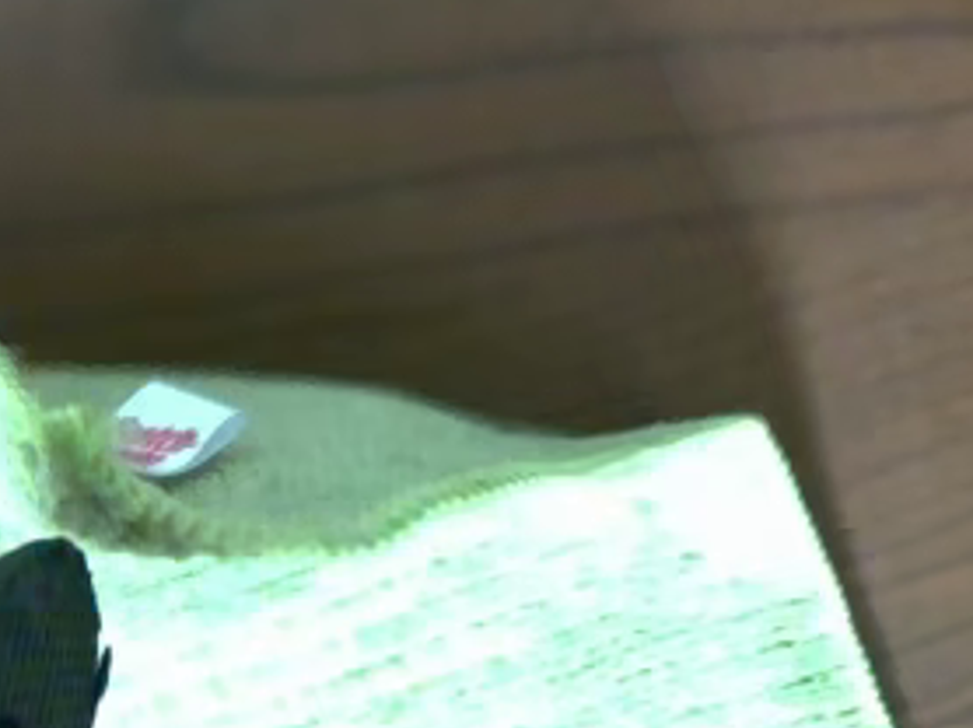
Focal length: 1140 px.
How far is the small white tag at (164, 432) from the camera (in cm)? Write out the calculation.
Real size ≈ 2.2 cm
Edge pixels: (115, 415), (214, 451)
Apparent size = √((214 − 115)² + (451 − 415)²) = 105 px
Depth = focal length × real size / apparent size = 1140 × 2.2 / 105 = 23.9 cm
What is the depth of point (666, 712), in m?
0.222
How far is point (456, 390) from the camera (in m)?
0.230
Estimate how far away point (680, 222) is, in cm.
22.8
